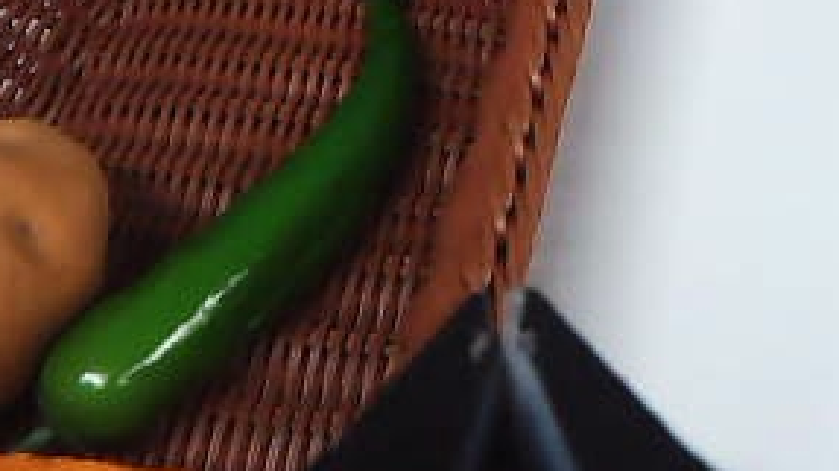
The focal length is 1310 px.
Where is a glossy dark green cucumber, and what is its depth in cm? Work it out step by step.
Pixel: (162, 337)
Endpoints: (71, 443), (419, 52)
Span in the image = √((419 − 71)² + (443 − 52)²) = 523 px
True span ≈ 13.9 cm
Depth = focal length × true span ÷ span in the image = 1310 × 13.9 ÷ 523 = 34.8 cm
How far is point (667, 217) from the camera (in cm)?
37.7
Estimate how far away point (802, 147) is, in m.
0.387
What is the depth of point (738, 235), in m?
0.371
